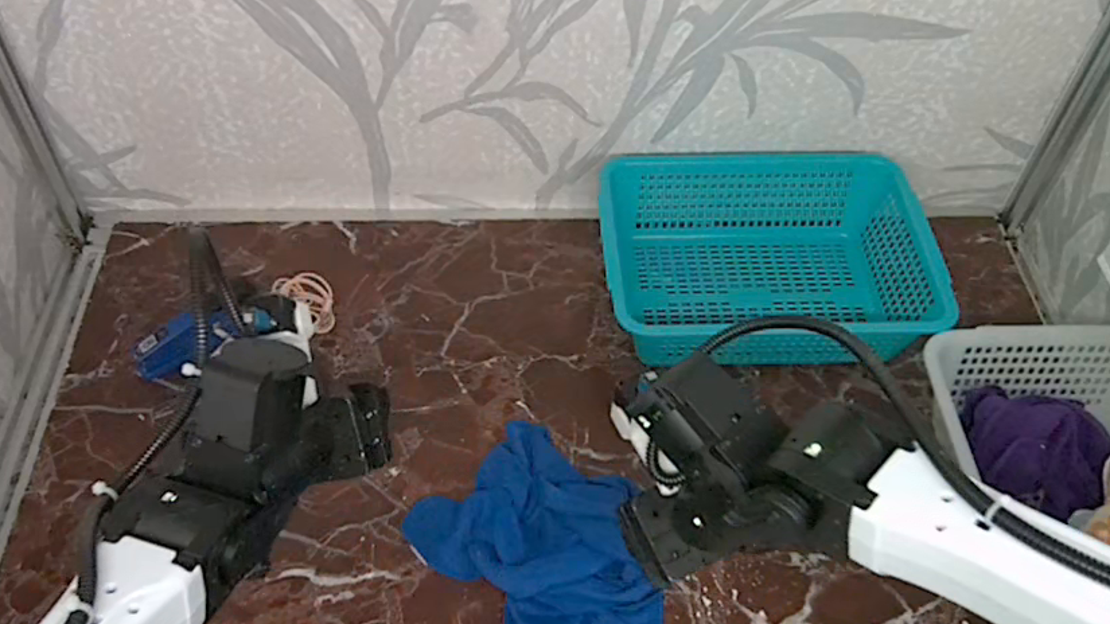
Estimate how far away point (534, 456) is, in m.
0.989
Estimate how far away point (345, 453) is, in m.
0.747
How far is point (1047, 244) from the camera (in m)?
1.250
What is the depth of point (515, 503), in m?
0.951
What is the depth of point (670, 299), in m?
1.166
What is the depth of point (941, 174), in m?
1.248
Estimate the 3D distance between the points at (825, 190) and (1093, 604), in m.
0.779
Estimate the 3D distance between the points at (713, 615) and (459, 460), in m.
0.294
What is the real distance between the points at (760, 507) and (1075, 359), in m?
0.626
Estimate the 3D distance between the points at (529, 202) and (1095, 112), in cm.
66.8
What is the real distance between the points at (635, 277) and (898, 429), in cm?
63.7
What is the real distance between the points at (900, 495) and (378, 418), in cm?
38.7
